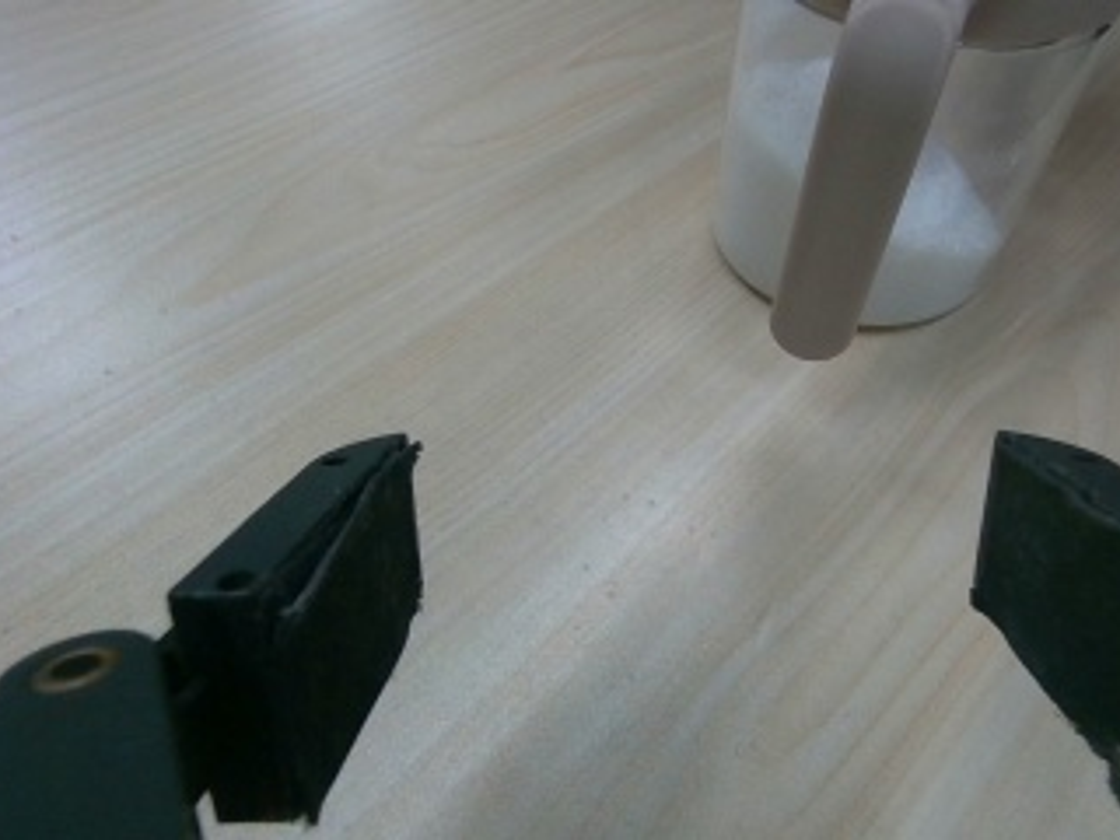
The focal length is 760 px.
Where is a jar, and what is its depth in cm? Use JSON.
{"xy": [950, 211], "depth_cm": 17.2}
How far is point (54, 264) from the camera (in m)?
0.202
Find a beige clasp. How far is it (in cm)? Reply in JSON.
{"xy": [855, 176], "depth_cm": 13.1}
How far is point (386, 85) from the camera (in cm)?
26.6
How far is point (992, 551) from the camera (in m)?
0.092
